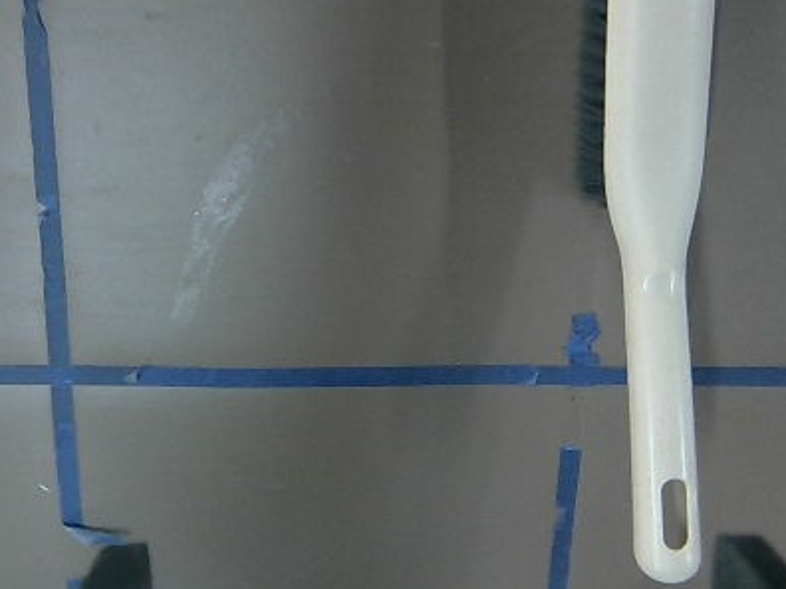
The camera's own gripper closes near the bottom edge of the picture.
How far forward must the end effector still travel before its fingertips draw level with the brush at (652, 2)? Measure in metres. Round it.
Roughly 0.18 metres ahead of the tips.
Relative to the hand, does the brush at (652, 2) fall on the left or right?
Looks like right.
